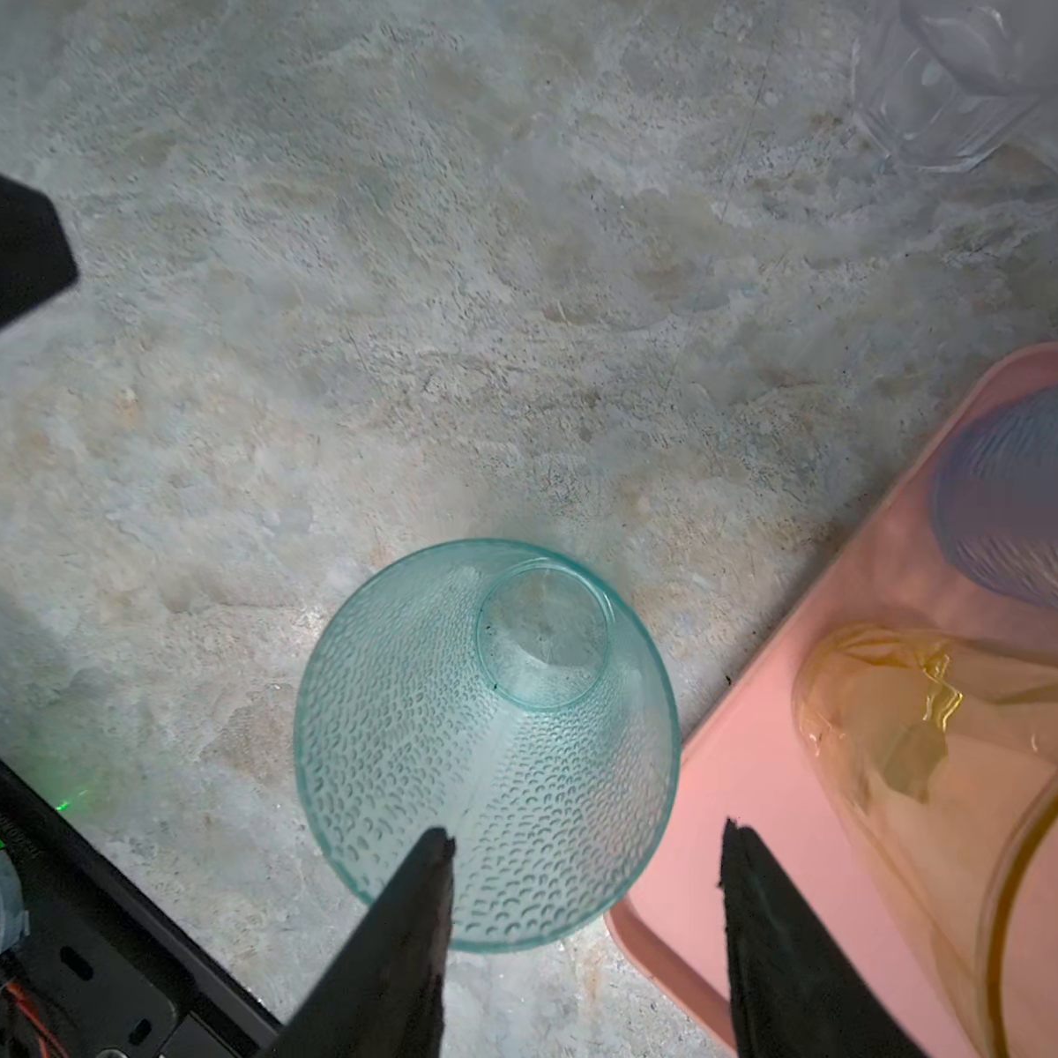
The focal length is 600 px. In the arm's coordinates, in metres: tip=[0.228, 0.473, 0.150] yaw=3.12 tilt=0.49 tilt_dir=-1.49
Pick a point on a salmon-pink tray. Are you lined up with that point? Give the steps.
Salmon-pink tray: at (746, 777)
Going straight down, the gripper lands at: (595, 665)
Offset right in the image ≈ 0.058 m
Offset up in the image ≈ -0.040 m
Image right, in the arm's axes = (cos(yaw), sin(yaw)) = (cos(3.12), sin(3.12)) = (-1.000, 0.022)
Image up, in the arm's axes = (-sin(yaw), cos(yaw)) = (-0.022, -1.000)
Move = offset right × image right + offset up × image up = 0.058 × (-1.000, 0.022) + (-0.040) × (-0.022, -1.000) = (-0.057, 0.041) m
New position = tip + move = (0.228, 0.473) + (-0.057, 0.041) = (0.171, 0.514) m
Distance to move = √((-0.057)² + 0.041²) = 0.070 m
Lined up (within 0.02 m)? 0.070 ≥ 0.02, so no
